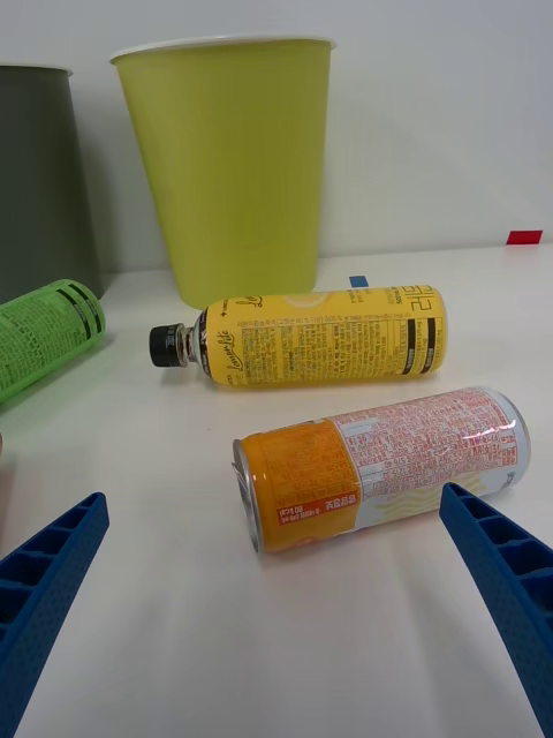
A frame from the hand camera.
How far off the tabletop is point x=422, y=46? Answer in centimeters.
22.9
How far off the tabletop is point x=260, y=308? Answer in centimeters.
6.3
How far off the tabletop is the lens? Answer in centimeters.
18.1
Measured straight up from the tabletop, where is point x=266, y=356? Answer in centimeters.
3.6
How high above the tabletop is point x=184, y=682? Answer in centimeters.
0.0
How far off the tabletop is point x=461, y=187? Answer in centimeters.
7.8
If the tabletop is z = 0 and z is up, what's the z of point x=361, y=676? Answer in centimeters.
0.0
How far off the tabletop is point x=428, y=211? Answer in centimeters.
5.1
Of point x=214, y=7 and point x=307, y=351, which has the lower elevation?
point x=307, y=351
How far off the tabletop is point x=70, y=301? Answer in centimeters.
5.4
